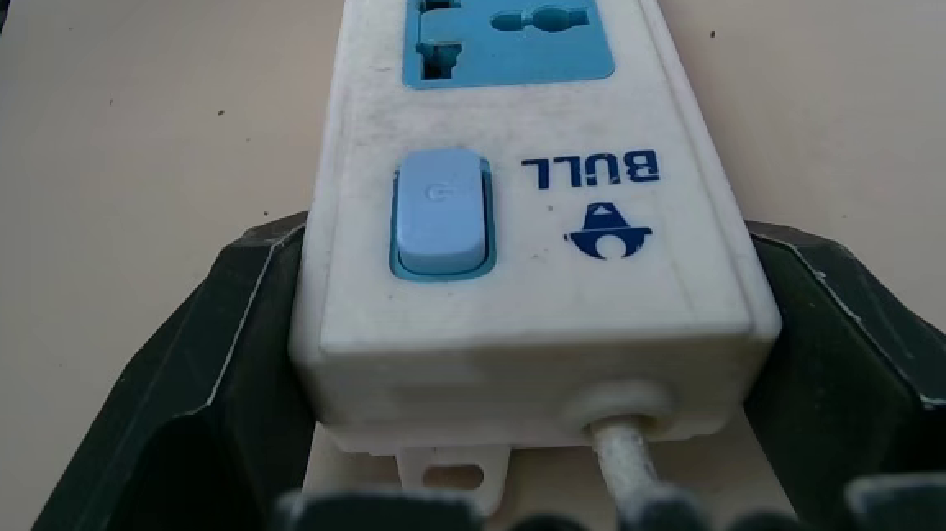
Operator: Width of the blue switch please. A rough figure will do.
Robot: 0.01 metres.
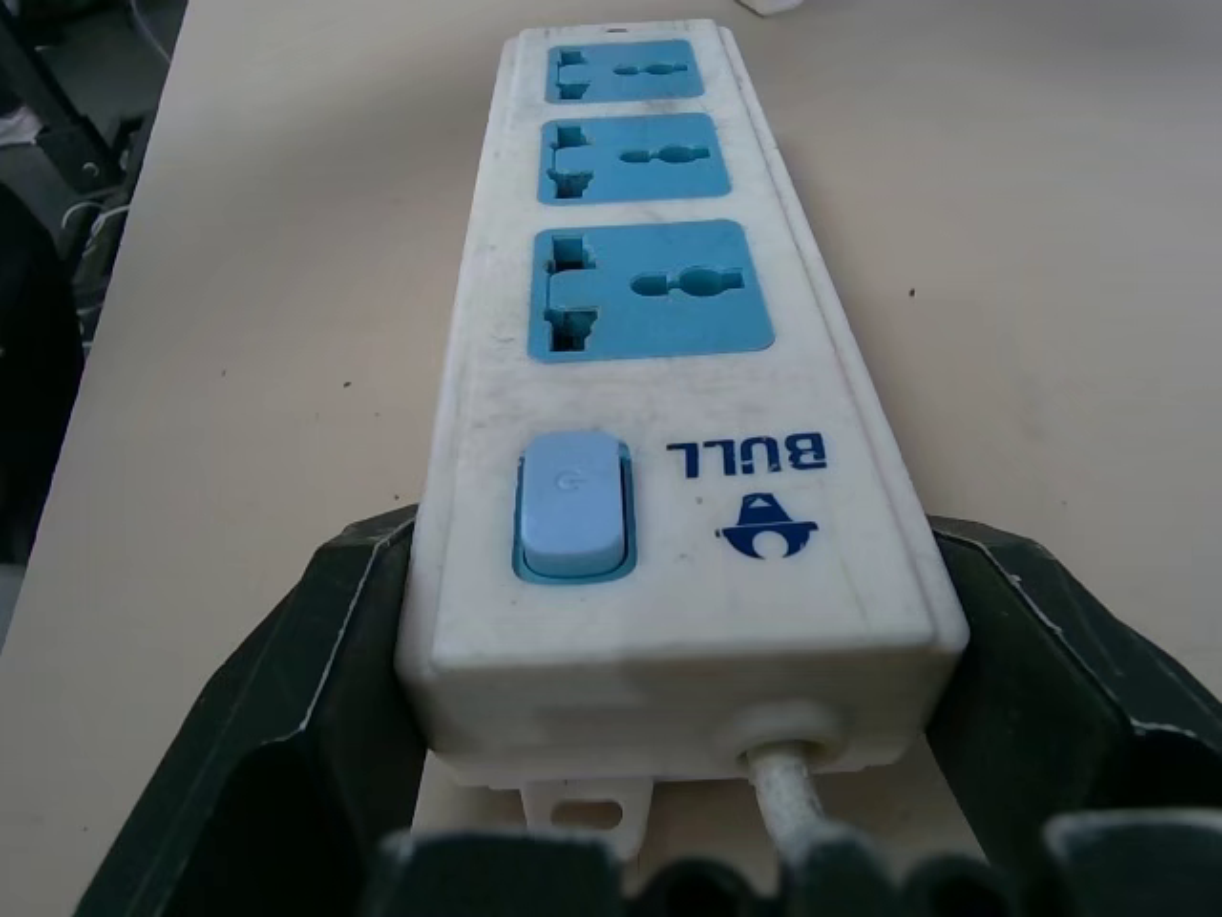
Operator: Width of the power strip please. A rough figure will do.
Robot: 0.06 metres.
